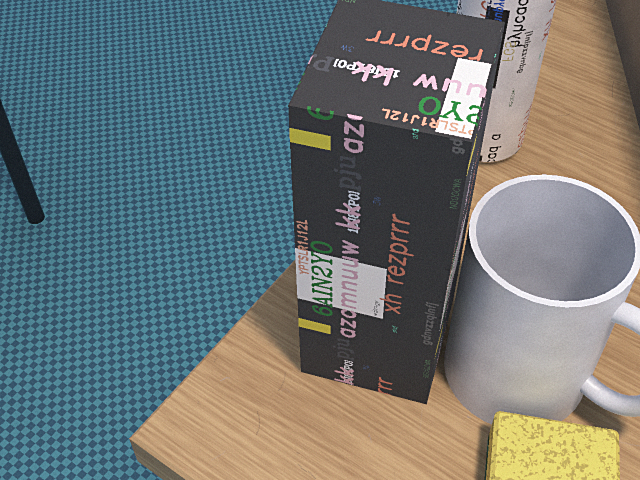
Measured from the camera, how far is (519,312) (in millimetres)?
374

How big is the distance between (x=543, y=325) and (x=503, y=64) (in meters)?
0.182

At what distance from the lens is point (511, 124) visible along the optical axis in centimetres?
53.6

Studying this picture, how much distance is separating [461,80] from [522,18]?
16.5 cm

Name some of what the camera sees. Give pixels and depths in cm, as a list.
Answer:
- box [386, 187]: 34.1 cm

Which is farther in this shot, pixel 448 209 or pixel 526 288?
pixel 526 288

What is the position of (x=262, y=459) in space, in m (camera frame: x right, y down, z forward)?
(-0.028, 0.108, 0.438)

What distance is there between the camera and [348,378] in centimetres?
45.9

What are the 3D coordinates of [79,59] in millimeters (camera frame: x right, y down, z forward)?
(-466, -350, 1727)

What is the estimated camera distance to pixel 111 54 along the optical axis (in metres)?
1.735

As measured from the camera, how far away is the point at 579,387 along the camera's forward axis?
1.403 ft

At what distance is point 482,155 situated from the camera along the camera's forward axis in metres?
0.554

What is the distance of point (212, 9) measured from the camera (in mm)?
1823

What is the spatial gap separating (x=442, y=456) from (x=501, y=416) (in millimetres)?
38

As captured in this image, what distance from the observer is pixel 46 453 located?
120.6 cm

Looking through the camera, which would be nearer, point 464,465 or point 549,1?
point 464,465

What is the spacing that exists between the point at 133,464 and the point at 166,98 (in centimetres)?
72.8

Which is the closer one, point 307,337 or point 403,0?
point 307,337
